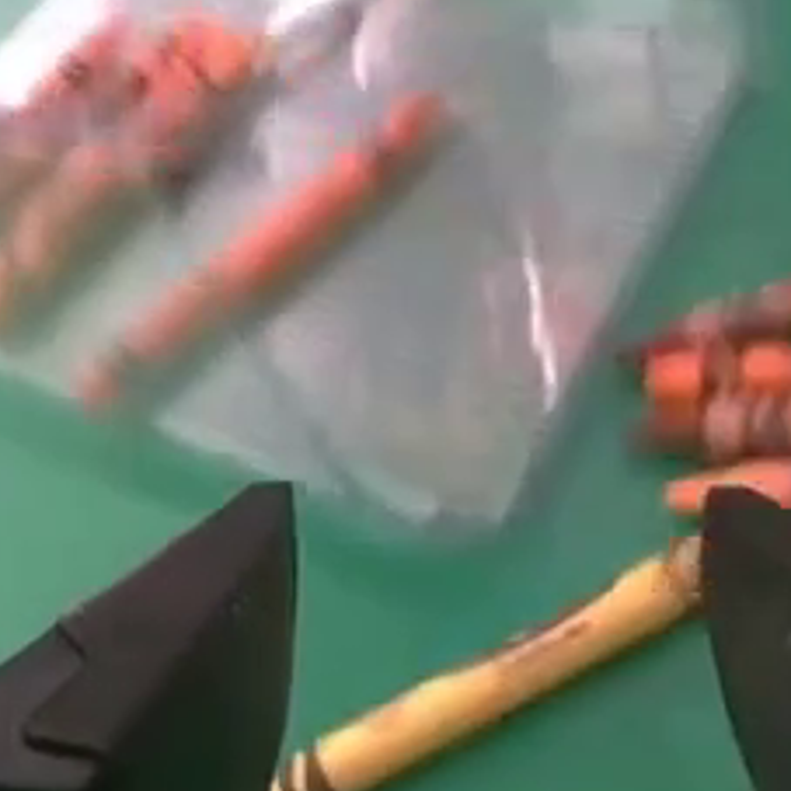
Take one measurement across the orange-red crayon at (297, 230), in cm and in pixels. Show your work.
True size ≈ 9.4 cm
Edges: (88, 402), (441, 112)
Apparent size = √((441 − 88)² + (402 − 112)²) = 457 px
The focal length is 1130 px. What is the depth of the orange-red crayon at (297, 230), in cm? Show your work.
Depth = focal length × true size / apparent size = 1130 × 9.4 / 457 = 23.2 cm
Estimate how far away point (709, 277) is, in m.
0.195
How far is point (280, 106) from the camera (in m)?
0.257
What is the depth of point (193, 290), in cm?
21.9
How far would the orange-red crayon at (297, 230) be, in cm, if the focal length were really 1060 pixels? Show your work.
Depth = focal length × true size / apparent size = 1060 × 9.4 / 457 = 21.8 cm
